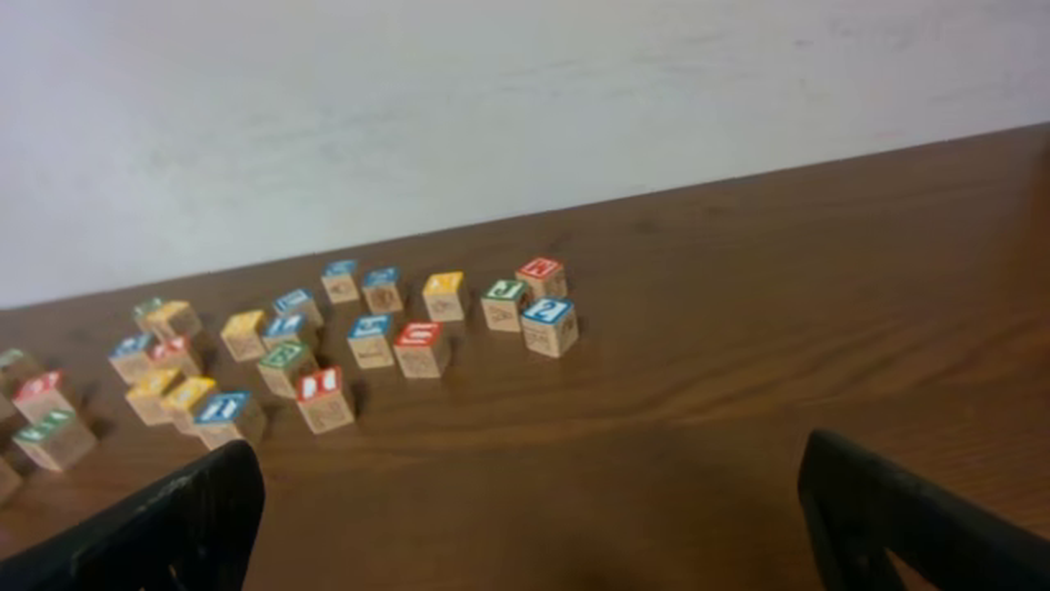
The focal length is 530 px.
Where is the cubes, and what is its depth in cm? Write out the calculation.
Position in the image: (371, 335)
Edge pixels: (370, 316), (372, 368)
Span in the image = sqrt((372 - 370)**2 + (368 - 316)**2) = 52 px
True span ~ 4.1 cm
Depth = focal length * true span / span in the image = 530 * 4.1 / 52 = 41.8 cm
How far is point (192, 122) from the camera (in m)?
0.560
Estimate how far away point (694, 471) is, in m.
0.281
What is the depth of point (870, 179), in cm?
53.4
